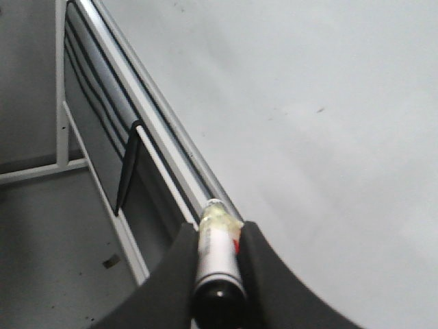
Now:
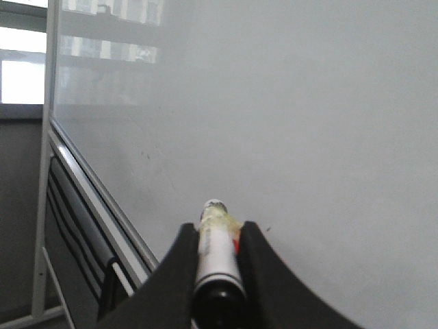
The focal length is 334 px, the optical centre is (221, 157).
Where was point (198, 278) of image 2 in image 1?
on the gripper
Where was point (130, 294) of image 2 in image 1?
[154, 157]
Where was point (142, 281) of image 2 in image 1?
[167, 147]
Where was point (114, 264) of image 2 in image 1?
[138, 127]
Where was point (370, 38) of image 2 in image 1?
out of view
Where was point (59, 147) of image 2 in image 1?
out of view
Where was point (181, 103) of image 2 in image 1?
out of view
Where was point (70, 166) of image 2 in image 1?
[90, 17]
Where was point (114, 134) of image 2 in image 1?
out of view
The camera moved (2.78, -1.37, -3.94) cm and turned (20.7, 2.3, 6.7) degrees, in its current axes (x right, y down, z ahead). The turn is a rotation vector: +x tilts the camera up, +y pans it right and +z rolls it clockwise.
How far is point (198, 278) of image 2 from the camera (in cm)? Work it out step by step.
Match in image 1: it moves with the camera, so can't triangulate
Estimated depth ≈ 8.9 cm
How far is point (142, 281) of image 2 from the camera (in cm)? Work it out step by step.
Match in image 1: (167, 147)
Lens distortion: small
With the camera's turn undone = (167, 147) rotated by (-20.7, -2.3, -6.7) degrees = (156, 280)
Shift in x = 156 - 142 = 14 px
Pixels from centre = 156 - 221 = -65 px
Depth = (focal length · move right - pixels from centre · move ahead) / shift = (334 · 2.78 - (-65) · (-3.94)) / 14 = (928.52 - 256.1) / 14 = 672.42 / 14 = 48.0 cm
